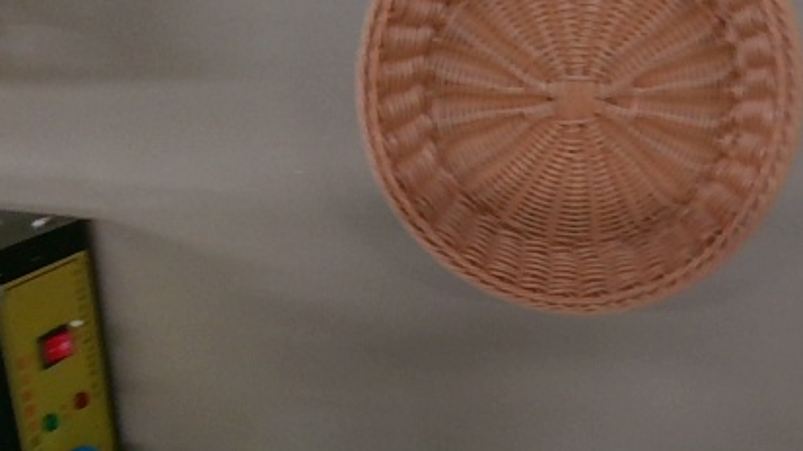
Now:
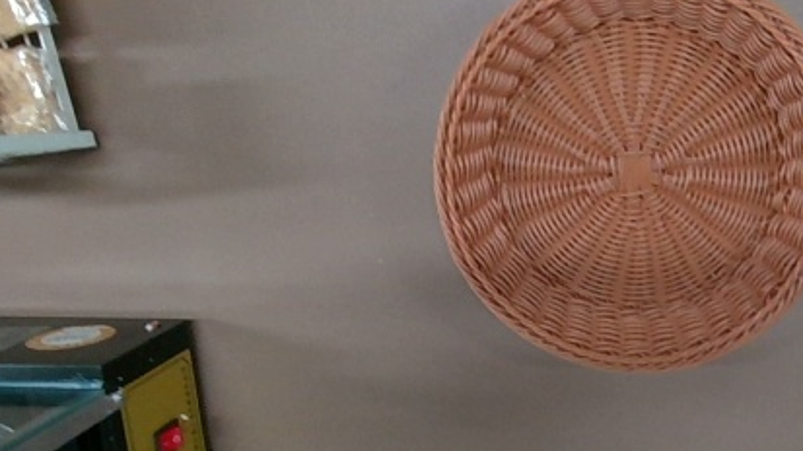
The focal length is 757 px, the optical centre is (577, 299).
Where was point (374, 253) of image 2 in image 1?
[292, 163]
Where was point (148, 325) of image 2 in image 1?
[37, 221]
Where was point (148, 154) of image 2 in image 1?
[42, 29]
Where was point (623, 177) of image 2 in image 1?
[564, 103]
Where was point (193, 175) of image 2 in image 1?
[93, 59]
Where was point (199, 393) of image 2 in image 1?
[96, 299]
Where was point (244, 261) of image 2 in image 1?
[149, 159]
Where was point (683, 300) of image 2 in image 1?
[618, 240]
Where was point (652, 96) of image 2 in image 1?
[601, 16]
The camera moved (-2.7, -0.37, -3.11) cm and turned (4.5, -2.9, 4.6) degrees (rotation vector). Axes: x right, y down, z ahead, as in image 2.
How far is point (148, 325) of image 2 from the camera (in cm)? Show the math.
Same point in image 1: (37, 221)
Lens distortion: small
With the camera's turn undone = (37, 221) rotated by (-4.5, 2.9, -4.6) degrees = (92, 323)
Disparity in x = 92 - 148 = -56 px
Pixels from centre = 92 - 577 = -485 px
Depth = (focal length · move right - pixels from centre · move ahead) / disparity = (757 · (-2.7) - (-485) · (-3.11)) / (-56) = (-2043.9 - 1508.35) / (-56) = -3552.25 / (-56) = 63.4 cm
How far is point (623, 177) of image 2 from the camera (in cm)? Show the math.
Same point in image 1: (564, 103)
Lens distortion: small
With the camera's turn undone = (564, 103) rotated by (-4.5, 2.9, -4.6) degrees = (589, 165)
Disparity in x = 589 - 623 = -34 px
Pixels from centre = 589 - 577 = 12 px
Depth = (focal length · move right - pixels from centre · move ahead) / disparity = (757 · (-2.7) - 12 · (-3.11)) / (-34) = (-2043.9 - (-37.32)) / (-34) = -2006.58 / (-34) = 59.0 cm
